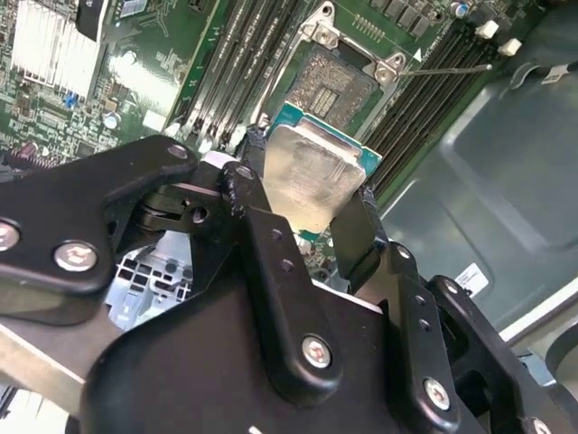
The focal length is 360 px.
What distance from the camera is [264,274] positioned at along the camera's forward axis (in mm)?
75

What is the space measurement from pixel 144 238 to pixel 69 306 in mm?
42

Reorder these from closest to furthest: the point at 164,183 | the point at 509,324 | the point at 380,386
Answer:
the point at 380,386, the point at 164,183, the point at 509,324

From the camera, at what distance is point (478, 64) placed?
229 mm

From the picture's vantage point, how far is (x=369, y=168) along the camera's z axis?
0.145 meters

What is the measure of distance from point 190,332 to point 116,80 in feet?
0.715

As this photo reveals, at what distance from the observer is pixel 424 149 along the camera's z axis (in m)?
0.263

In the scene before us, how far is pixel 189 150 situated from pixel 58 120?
0.617 ft

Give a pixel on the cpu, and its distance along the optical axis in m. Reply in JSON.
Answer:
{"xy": [316, 166], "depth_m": 0.140}

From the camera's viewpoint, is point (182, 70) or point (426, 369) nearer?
point (426, 369)

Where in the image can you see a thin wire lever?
(451,70)

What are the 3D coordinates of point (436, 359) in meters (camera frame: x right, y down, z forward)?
(0.033, 0.032, 0.078)

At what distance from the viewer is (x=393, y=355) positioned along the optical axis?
7.9 cm

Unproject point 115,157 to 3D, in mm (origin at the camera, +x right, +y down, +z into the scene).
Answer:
(-42, -14, 88)

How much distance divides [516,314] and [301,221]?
0.108 metres

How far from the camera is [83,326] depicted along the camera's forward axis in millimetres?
61

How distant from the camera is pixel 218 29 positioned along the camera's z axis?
0.203 m

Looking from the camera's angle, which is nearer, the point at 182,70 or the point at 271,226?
the point at 271,226

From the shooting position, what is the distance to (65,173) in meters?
0.075
